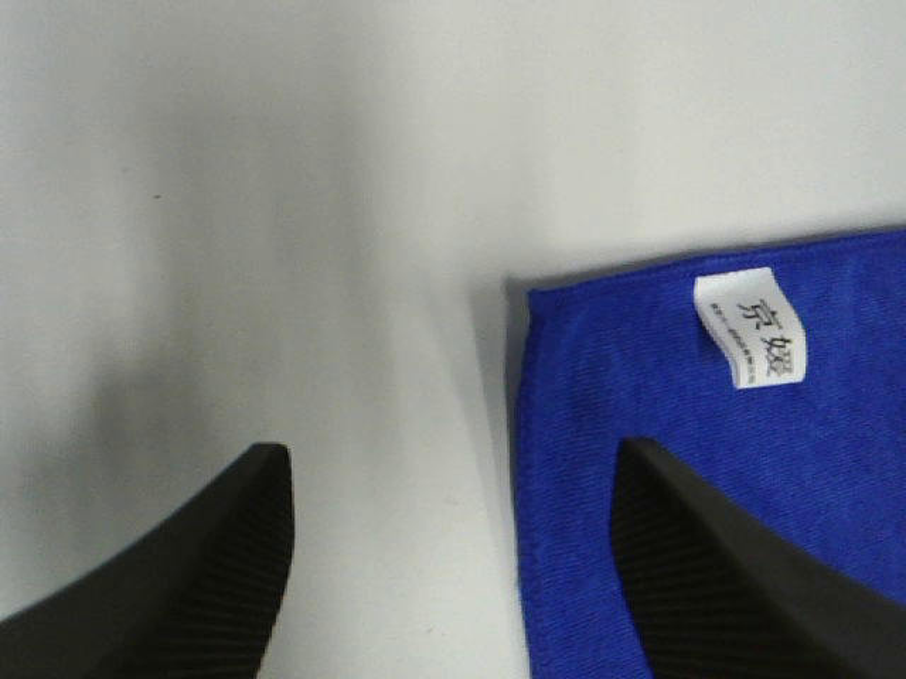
* **sideways alignment to the tag:** Right 8.1 cm.
* **the tag depth estimate:** 18.8 cm.
